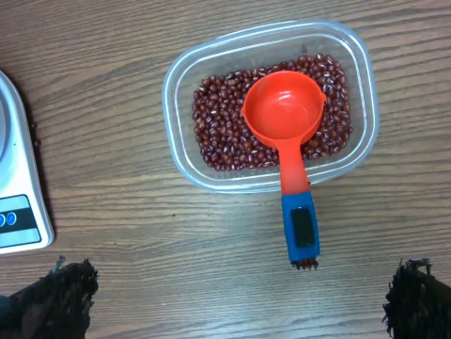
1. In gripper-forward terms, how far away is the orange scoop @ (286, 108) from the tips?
Around 7.5 inches forward.
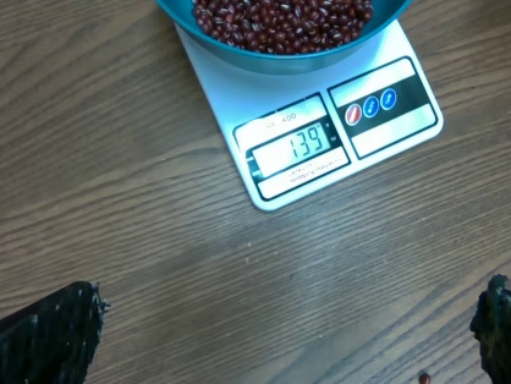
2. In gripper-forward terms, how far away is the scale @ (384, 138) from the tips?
Around 7.7 inches forward.
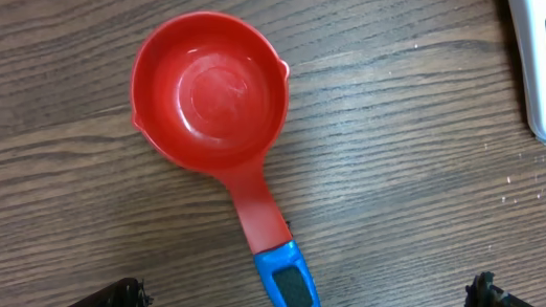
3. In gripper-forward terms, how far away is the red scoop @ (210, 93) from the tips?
Around 3.7 inches forward.
